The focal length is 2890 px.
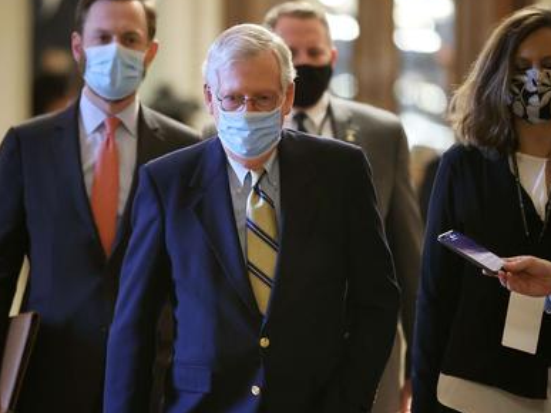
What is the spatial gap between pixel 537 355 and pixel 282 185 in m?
0.71

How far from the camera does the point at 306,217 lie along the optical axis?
6.49 m

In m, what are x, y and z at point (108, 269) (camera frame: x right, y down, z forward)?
(-0.44, 0.17, 7.56)

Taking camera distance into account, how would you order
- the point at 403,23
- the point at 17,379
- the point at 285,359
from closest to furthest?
1. the point at 285,359
2. the point at 17,379
3. the point at 403,23

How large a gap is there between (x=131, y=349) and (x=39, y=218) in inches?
44.9

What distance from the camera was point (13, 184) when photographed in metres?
7.74

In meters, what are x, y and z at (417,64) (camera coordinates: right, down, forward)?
(0.93, -0.93, 18.95)

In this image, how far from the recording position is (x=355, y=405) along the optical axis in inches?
254

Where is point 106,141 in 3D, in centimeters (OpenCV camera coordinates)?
(-46, -18, 785)

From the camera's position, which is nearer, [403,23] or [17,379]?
[17,379]

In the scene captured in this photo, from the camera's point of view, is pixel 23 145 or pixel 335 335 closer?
pixel 335 335

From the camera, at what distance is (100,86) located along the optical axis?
25.7ft

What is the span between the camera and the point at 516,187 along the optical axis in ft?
22.3

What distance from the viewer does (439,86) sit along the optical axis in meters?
18.9

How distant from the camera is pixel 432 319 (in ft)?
22.6

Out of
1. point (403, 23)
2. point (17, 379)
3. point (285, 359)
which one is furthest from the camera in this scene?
point (403, 23)

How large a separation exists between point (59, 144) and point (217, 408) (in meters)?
1.54

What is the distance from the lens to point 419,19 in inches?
744

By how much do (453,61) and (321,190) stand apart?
12.5m

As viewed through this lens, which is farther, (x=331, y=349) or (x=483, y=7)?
(x=483, y=7)

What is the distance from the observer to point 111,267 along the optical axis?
24.8 feet

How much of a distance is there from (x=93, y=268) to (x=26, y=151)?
0.42m

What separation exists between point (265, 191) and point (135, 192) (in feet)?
3.04
